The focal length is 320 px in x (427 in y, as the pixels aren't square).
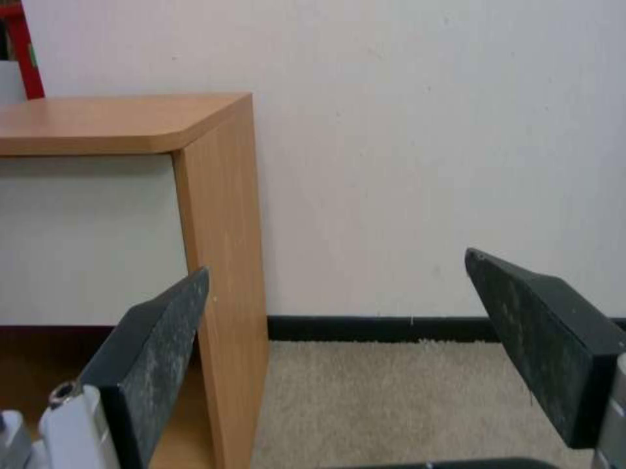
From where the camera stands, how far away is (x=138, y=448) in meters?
0.077

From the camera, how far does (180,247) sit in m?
0.334

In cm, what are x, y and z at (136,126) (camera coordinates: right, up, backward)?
(-17.8, 8.3, -31.7)

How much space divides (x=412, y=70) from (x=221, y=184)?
0.424m

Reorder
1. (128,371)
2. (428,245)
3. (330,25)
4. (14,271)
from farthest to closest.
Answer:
1. (428,245)
2. (330,25)
3. (14,271)
4. (128,371)

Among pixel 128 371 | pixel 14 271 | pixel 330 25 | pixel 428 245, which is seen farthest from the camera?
pixel 428 245

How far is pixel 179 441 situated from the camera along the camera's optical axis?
507mm

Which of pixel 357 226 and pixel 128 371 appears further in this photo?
pixel 357 226

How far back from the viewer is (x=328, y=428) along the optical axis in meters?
0.626

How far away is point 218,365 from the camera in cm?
39.6

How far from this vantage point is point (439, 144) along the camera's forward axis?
2.190 feet

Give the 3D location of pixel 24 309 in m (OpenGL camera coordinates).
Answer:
(-0.340, -0.063, -0.369)

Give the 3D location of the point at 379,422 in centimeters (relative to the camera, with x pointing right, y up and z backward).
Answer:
(13.1, -27.9, -63.9)

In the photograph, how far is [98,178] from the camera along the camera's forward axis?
0.310 m

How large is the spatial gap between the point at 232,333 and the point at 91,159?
0.241 meters

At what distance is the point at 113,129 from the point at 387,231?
22.08 inches

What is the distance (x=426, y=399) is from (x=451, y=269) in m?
0.236

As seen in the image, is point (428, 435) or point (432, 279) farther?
point (432, 279)

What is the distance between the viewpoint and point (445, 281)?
0.772m

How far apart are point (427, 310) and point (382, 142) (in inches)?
13.62

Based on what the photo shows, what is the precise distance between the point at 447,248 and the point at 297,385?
0.417 m

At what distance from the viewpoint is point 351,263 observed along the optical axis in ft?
2.483

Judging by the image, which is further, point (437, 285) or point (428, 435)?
point (437, 285)
